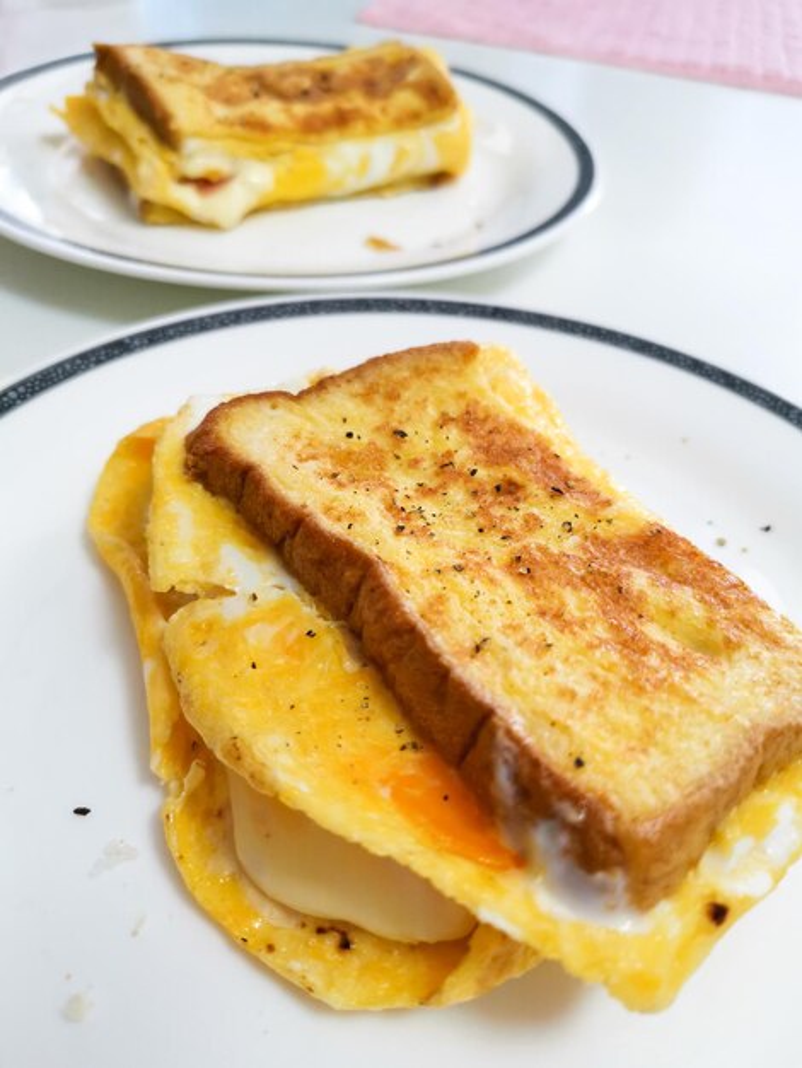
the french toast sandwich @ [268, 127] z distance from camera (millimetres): 534
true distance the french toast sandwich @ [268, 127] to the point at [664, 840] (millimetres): 300
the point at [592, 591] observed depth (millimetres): 359
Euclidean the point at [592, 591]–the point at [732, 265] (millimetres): 232
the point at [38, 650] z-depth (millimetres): 373
